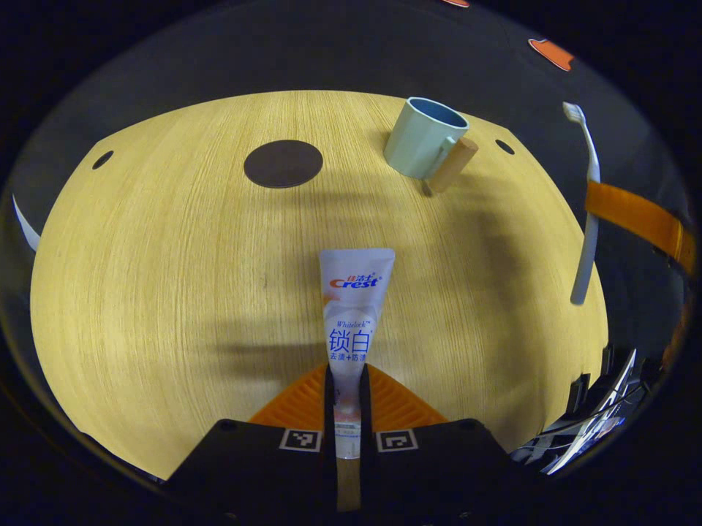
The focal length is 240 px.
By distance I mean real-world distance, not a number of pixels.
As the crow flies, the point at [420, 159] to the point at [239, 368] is 31.2 centimetres.
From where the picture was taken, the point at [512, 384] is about 19.5 centimetres away.
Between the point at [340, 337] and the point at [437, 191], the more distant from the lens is the point at [437, 191].
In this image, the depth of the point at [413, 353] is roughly 19.2 centimetres.
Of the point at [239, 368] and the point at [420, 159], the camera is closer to the point at [239, 368].
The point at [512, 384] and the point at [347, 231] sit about 28.4 centimetres from each other.
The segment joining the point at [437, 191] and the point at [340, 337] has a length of 23.0 centimetres.
